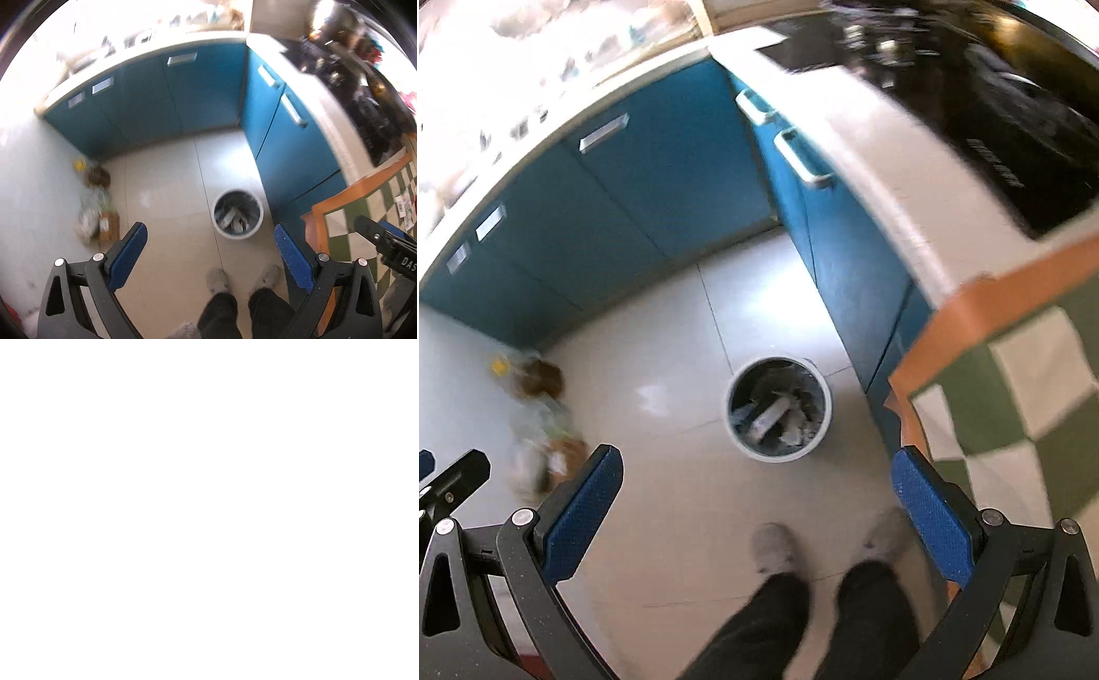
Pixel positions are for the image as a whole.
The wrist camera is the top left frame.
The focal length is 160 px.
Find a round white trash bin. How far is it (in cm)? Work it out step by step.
Location: (236, 214)
Edges: (213, 214), (262, 214)
Apparent size = 262 - 213 = 49 px
Physical size ≈ 24.0 cm
Depth = focal length * physical size / apparent size = 160 * 24.0 / 49 = 78.4 cm
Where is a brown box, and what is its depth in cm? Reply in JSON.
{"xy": [112, 226], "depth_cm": 88.8}
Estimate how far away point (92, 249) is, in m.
0.816
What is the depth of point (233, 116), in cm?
107.7
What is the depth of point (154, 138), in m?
1.125
